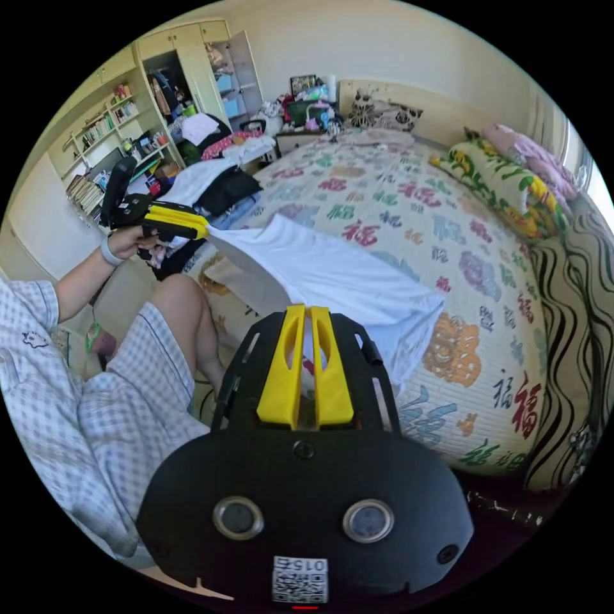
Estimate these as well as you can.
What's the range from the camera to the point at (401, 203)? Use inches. 21.5 inches
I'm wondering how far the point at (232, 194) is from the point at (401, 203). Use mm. 595 millimeters
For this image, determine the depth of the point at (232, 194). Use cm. 48.3 centimeters
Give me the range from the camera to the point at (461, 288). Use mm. 378 millimeters
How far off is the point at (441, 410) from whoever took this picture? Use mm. 277 millimeters
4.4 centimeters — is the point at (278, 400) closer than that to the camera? no
